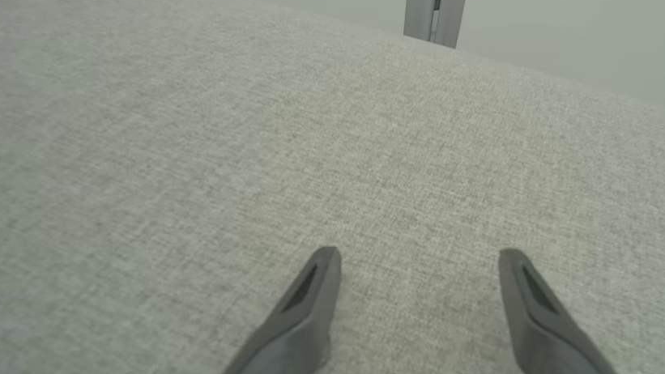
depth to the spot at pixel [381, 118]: 6.7 in
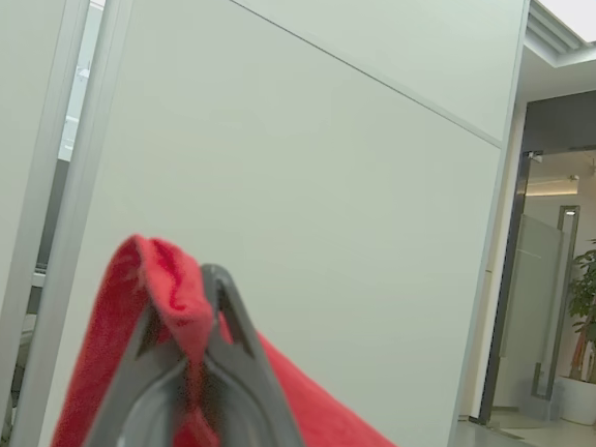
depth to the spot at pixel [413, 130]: 43.3 in
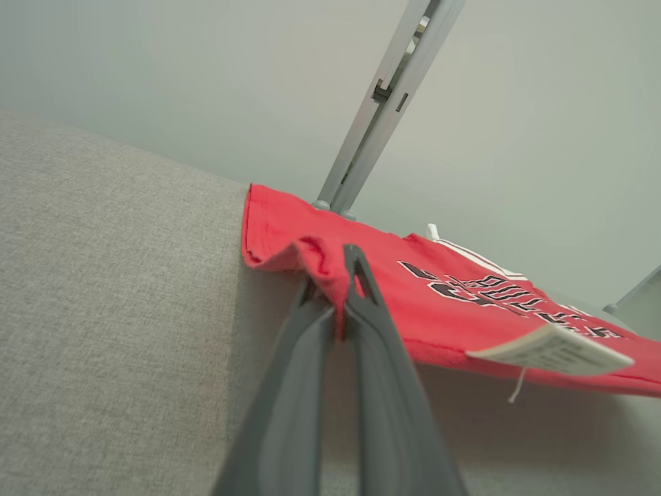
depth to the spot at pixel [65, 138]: 11.8 in
